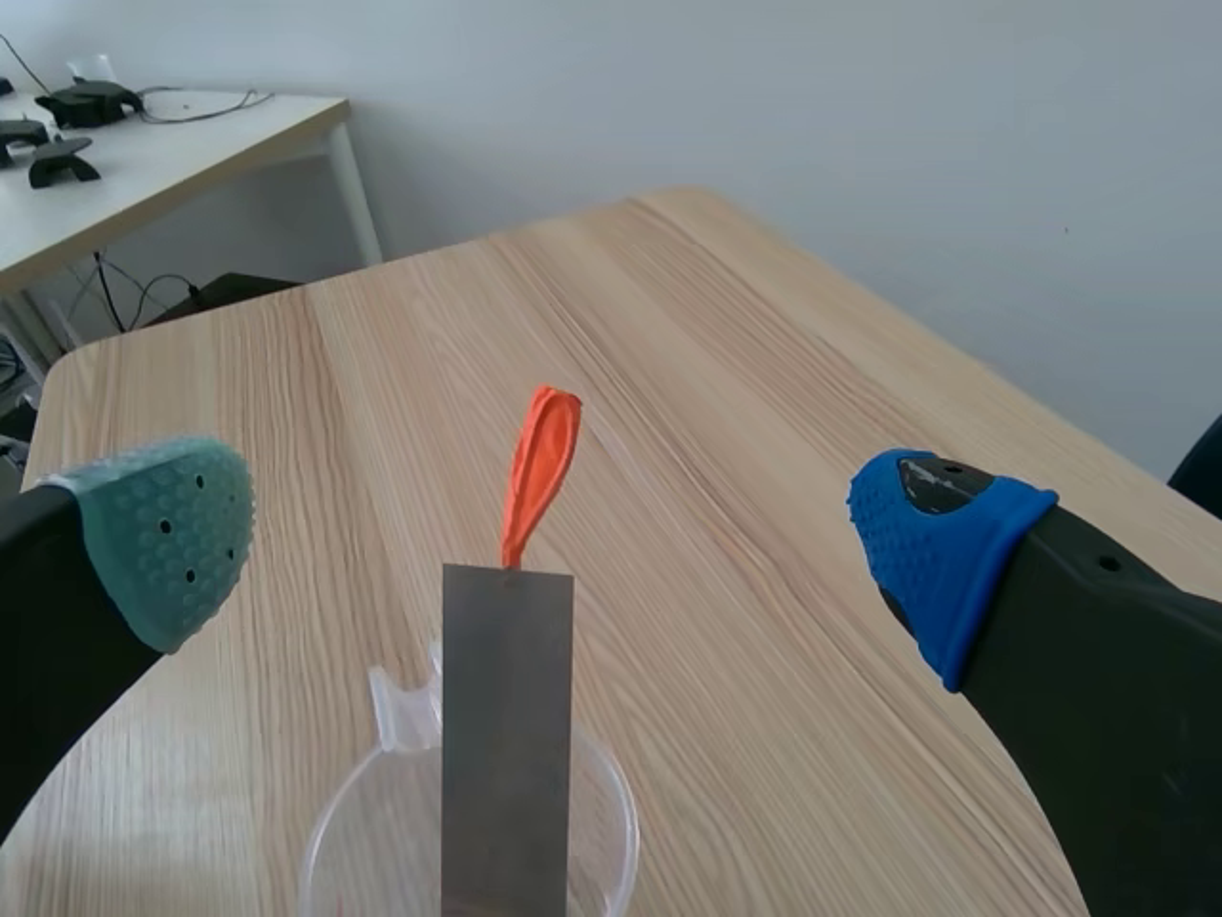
Query: Along its longest axis, how long is the orange tag at (554, 419)? In cm, please. Just the number.
Result: 5.7
Query: Checking: how far is the orange tag at (554, 419) from my camera right now? In cm, please. Just the number.
Result: 23.5
